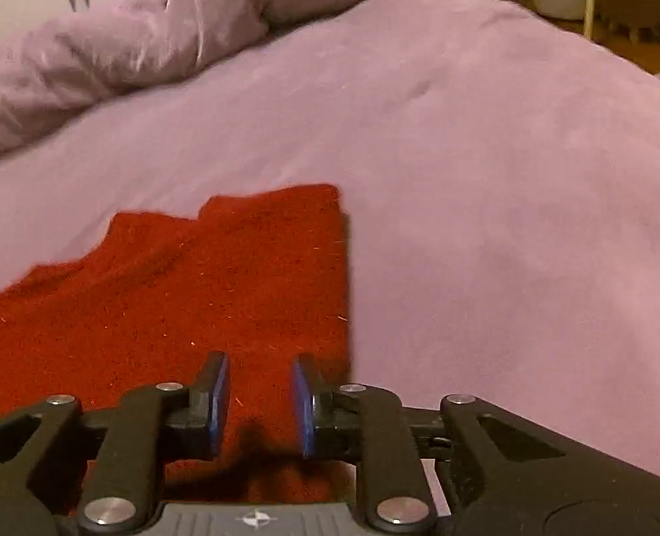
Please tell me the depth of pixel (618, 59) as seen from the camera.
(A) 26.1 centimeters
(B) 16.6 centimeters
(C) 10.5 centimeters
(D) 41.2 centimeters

(D)

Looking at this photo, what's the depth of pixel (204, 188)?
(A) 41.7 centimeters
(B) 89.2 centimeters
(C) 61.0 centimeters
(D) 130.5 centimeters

(A)

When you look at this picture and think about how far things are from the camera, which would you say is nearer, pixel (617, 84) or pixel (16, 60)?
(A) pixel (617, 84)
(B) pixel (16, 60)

(A)

